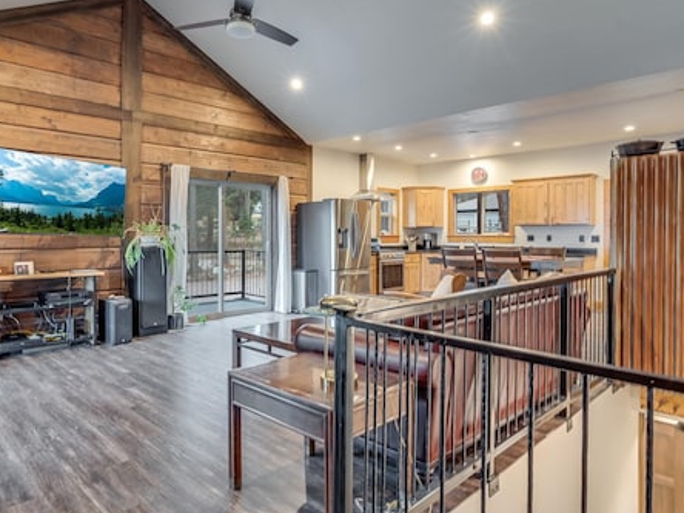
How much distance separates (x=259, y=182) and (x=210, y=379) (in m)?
4.17

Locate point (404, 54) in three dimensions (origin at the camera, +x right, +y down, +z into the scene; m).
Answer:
(0.70, -2.35, 5.64)

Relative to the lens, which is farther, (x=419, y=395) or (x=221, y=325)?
(x=221, y=325)

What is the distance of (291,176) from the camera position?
26.6 ft

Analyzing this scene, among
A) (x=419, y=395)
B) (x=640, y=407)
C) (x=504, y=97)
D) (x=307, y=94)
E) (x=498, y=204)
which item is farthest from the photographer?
(x=498, y=204)

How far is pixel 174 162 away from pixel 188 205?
672 mm

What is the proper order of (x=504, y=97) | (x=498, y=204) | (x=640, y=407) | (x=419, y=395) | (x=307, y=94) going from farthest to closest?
(x=498, y=204) > (x=307, y=94) > (x=504, y=97) > (x=640, y=407) > (x=419, y=395)

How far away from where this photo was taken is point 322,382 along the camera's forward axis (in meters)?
2.35

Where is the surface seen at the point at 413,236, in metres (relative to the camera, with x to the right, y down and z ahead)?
(1.50, -0.44, 10.63)

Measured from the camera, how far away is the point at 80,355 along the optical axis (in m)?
4.82

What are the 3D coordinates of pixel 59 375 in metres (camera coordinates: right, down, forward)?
(-2.60, 1.09, 4.13)

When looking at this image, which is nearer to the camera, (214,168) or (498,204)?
(214,168)

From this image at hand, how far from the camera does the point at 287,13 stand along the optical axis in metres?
5.58

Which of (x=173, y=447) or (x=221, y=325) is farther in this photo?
(x=221, y=325)

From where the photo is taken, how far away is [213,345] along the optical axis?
540 centimetres

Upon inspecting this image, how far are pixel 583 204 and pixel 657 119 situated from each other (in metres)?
1.97

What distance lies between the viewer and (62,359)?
464 cm

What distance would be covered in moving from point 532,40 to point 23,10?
5474mm

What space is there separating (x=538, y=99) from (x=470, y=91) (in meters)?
0.74

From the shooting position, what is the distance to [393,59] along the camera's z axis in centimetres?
576

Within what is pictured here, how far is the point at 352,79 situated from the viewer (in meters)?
6.31

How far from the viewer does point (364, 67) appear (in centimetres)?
603

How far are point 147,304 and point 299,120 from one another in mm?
3781
